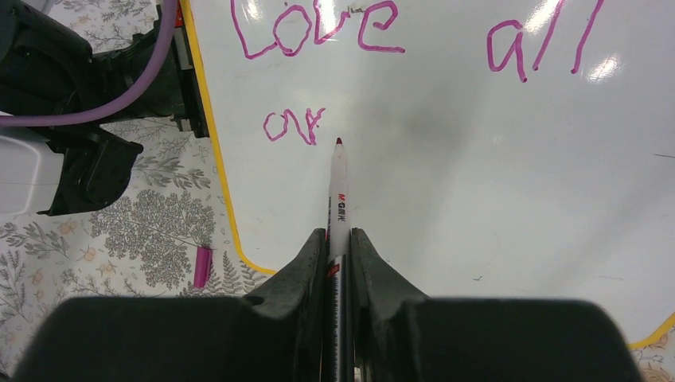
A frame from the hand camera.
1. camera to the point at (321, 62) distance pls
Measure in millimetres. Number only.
198
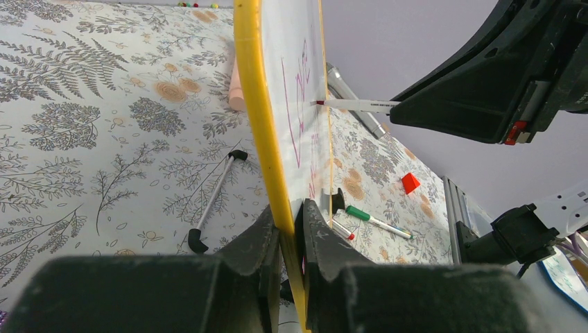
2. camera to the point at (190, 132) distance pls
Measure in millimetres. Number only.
362
